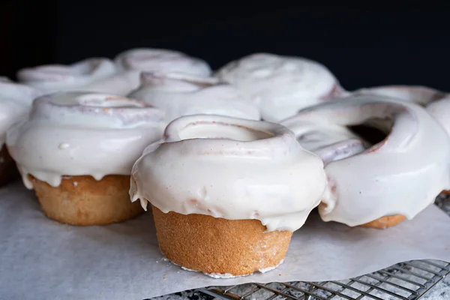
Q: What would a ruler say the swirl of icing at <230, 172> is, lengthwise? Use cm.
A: Approx. 9 cm.
